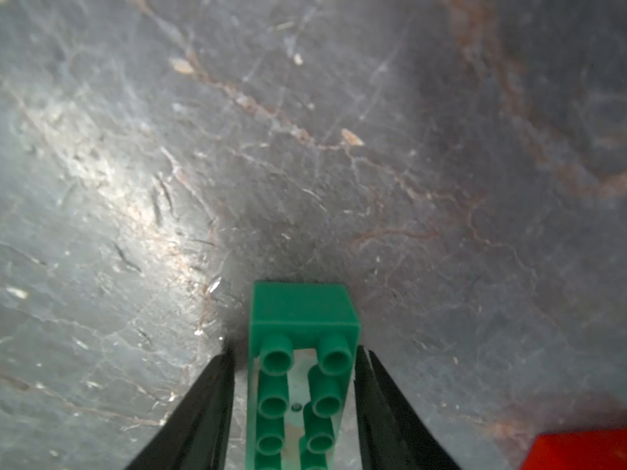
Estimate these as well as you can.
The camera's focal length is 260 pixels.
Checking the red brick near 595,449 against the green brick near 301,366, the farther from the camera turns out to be the red brick.
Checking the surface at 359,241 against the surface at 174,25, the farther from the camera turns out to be the surface at 359,241.
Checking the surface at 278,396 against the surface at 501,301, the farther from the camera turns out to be the surface at 501,301.
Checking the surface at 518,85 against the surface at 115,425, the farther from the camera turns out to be the surface at 115,425.
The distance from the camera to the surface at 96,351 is 3.6 in.
